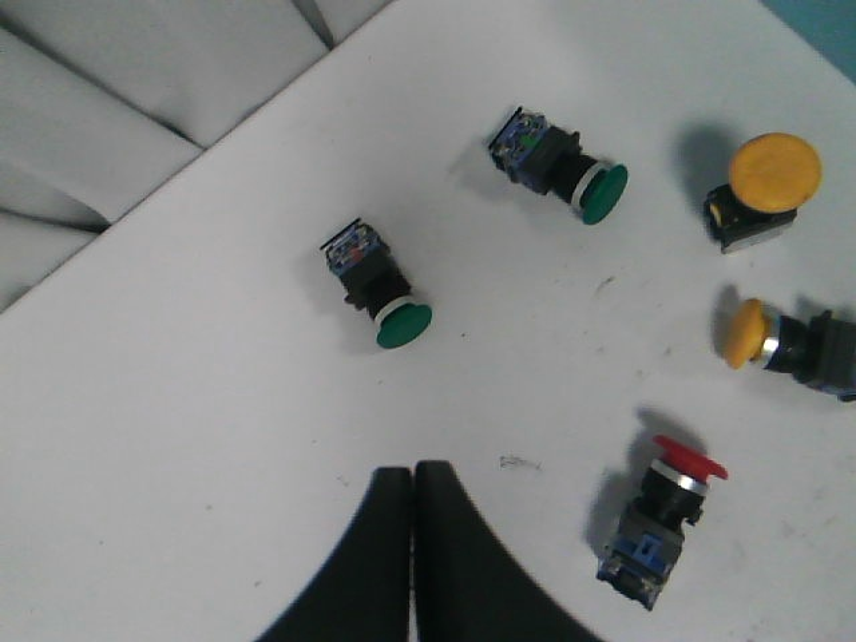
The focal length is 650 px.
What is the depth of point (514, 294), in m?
0.394
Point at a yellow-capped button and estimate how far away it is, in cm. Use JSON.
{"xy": [777, 170], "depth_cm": 30.3}
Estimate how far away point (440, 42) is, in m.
0.443
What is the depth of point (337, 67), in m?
0.454
